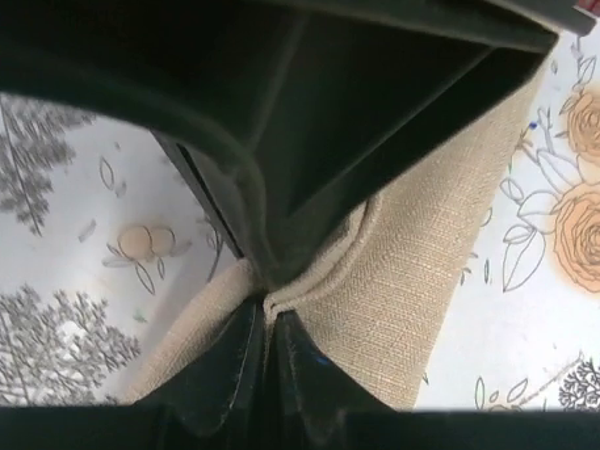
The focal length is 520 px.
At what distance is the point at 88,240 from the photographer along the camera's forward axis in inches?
5.83

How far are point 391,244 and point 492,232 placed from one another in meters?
0.050

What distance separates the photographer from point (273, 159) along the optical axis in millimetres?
81

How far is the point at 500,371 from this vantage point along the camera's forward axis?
17.8cm

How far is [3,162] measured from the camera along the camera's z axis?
144 millimetres

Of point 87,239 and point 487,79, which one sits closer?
point 487,79

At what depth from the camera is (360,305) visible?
150mm

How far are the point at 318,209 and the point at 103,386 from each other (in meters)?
0.087

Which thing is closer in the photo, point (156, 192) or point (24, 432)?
point (24, 432)

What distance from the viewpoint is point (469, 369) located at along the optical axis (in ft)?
0.575

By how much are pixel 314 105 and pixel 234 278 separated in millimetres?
77

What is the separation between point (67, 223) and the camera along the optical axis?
14.7 centimetres

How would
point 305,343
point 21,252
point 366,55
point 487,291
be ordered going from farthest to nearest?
point 487,291 > point 21,252 > point 305,343 > point 366,55

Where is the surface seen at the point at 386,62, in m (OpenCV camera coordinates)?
(0.013, -0.025, 0.080)

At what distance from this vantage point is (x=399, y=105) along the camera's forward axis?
0.085m

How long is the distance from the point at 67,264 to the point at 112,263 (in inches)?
0.49

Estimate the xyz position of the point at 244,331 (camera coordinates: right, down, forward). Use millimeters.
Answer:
(-12, 22, 106)

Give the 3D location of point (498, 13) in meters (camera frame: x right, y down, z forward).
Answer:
(0.026, -0.027, 0.068)

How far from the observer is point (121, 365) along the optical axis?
14.7 centimetres

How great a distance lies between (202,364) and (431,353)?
9.7 cm

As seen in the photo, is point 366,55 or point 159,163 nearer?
point 366,55

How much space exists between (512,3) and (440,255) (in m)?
0.100

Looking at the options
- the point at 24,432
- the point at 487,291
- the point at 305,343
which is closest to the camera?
the point at 24,432
